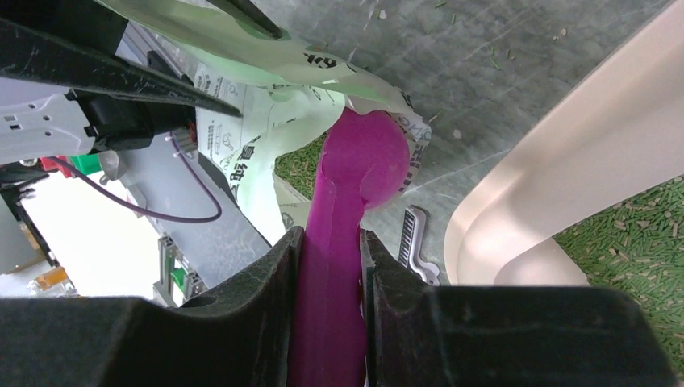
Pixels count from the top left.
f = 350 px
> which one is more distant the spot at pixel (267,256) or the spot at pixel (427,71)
The spot at pixel (427,71)
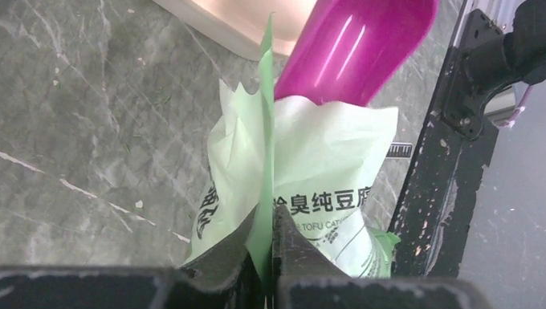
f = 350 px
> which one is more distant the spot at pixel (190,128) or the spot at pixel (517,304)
The spot at pixel (517,304)
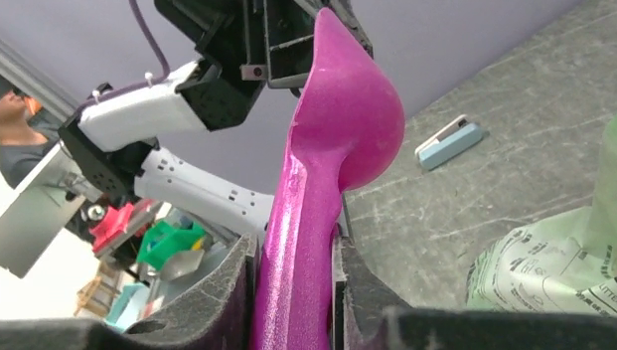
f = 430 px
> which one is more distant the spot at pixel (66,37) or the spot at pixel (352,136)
The spot at pixel (66,37)
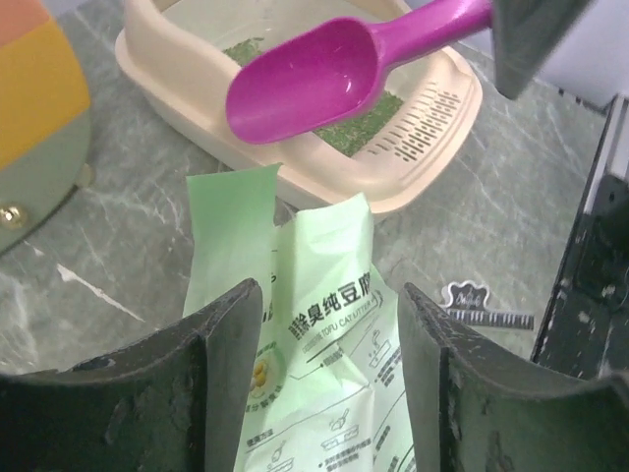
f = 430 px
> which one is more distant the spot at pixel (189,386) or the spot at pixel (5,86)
The spot at pixel (5,86)
